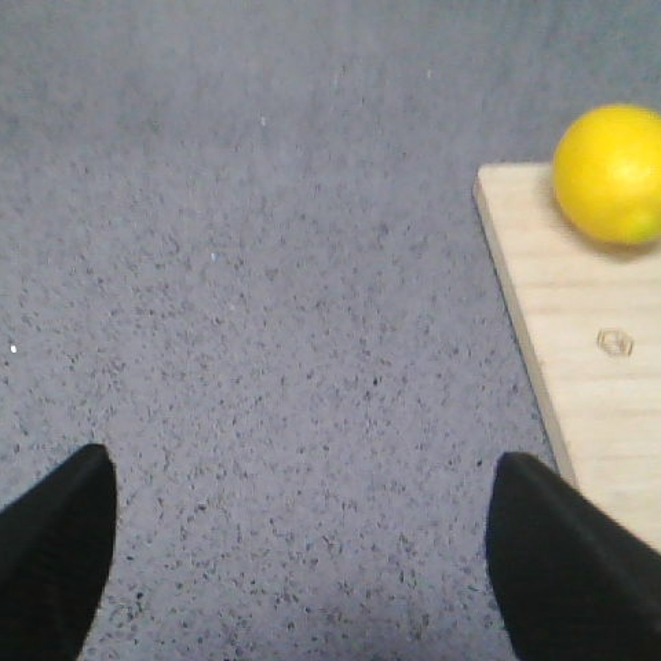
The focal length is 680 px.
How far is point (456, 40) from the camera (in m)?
0.546
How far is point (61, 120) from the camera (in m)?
0.469
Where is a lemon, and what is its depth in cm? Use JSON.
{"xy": [624, 165], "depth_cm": 34.3}
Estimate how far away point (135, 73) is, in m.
0.508
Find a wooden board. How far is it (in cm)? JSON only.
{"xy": [632, 336], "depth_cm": 33.6}
